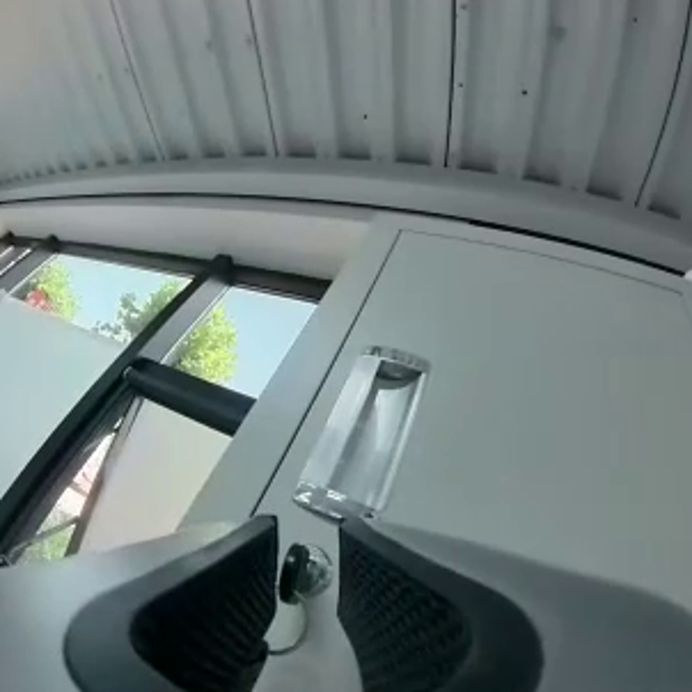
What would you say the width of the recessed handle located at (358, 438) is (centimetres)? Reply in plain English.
Edge to edge, the recessed handle located at (358, 438) spans 4.0 cm.
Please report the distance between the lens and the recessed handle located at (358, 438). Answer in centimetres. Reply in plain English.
The range from the camera to the recessed handle located at (358, 438) is 17.0 cm.
